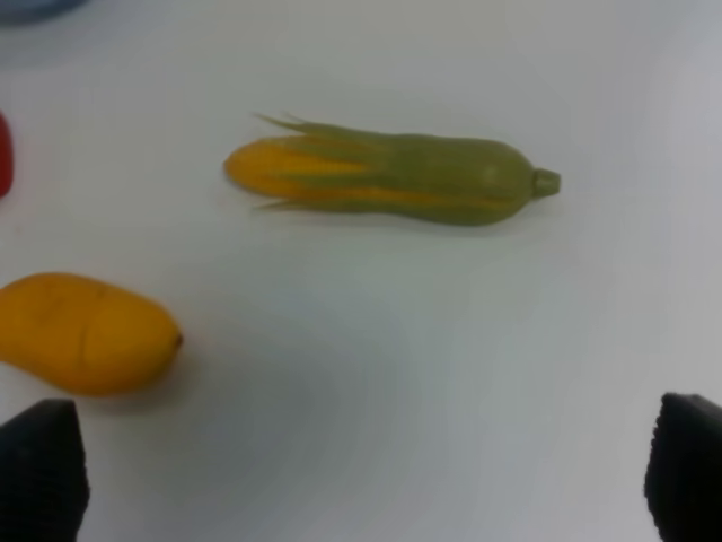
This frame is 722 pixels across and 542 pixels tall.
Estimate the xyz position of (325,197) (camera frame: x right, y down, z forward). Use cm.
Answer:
(-2.3, -4.5, 41.4)

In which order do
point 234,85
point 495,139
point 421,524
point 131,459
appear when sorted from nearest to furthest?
1. point 421,524
2. point 131,459
3. point 495,139
4. point 234,85

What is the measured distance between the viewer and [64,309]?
36.6 centimetres

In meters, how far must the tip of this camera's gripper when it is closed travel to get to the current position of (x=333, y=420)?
0.269

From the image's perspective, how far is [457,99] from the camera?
45.2 centimetres

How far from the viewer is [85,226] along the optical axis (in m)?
0.448

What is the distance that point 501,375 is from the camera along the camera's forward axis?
0.381m

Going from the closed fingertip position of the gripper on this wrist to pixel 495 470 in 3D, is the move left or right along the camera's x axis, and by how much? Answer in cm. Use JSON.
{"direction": "right", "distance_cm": 6.7}

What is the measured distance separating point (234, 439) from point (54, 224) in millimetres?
191

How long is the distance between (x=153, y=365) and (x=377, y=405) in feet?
0.402

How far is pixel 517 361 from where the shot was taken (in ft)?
1.256

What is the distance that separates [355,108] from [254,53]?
0.291 ft

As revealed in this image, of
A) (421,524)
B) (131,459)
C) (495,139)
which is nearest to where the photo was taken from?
(421,524)

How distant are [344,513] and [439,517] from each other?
5.0cm

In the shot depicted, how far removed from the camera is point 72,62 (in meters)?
0.500

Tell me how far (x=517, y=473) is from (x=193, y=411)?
18.2 cm

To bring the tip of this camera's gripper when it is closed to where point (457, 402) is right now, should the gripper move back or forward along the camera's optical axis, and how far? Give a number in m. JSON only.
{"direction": "forward", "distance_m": 0.258}

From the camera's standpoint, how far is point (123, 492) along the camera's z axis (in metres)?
0.382

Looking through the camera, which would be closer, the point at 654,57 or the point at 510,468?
the point at 510,468

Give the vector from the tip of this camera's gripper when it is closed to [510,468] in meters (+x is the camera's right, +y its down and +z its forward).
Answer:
(0.075, 0.073, 0.243)

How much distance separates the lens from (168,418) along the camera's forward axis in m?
0.395

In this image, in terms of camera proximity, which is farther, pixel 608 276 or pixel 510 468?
pixel 608 276

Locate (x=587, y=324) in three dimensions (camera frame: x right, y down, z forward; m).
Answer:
(0.125, 0.030, 0.386)

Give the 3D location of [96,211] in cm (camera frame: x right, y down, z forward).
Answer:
(-17.4, -3.9, 45.1)

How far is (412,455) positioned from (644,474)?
0.118 metres

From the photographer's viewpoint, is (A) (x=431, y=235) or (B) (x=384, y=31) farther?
(B) (x=384, y=31)

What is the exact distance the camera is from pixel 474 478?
363mm
